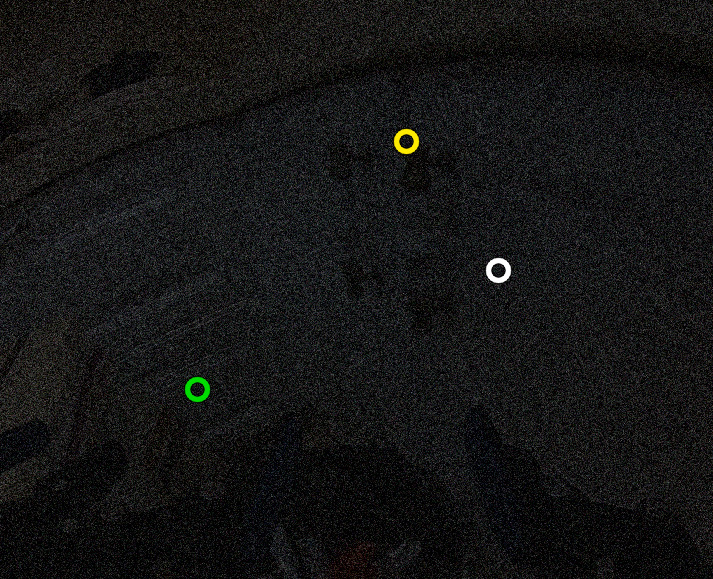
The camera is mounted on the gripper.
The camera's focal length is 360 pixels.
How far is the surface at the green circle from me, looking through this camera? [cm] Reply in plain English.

From the lens, the surface at the green circle is about 63.7 centimetres away.

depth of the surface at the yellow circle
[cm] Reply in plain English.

The surface at the yellow circle has a depth from the camera of 21.0 centimetres.

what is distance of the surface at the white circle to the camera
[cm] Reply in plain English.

The estimated depth of the surface at the white circle from the camera is 18.4 centimetres.

